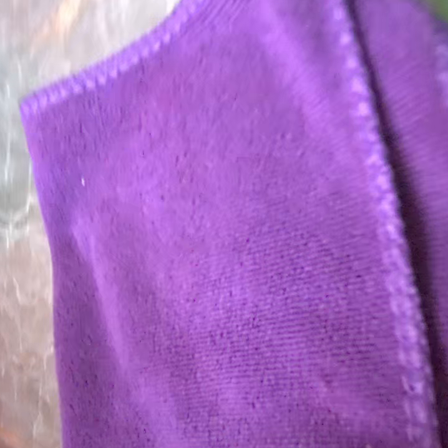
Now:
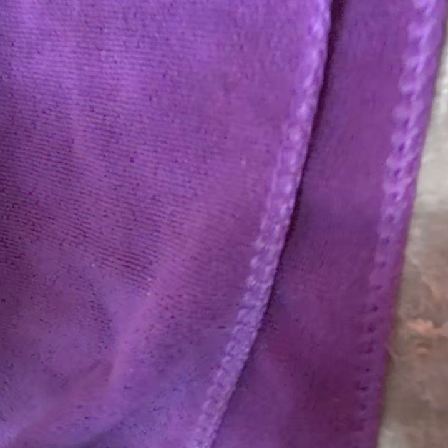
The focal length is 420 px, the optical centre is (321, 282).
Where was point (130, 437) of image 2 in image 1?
out of view
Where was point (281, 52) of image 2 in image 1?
moved
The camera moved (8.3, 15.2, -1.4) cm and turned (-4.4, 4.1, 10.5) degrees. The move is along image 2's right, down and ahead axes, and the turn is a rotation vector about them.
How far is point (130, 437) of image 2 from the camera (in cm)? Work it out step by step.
Match in image 1: out of view, so can't triangulate
Depth ~ 13.0 cm
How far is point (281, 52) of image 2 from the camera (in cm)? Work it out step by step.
Match in image 1: it moved, so can't triangulate
Depth ~ 9.3 cm
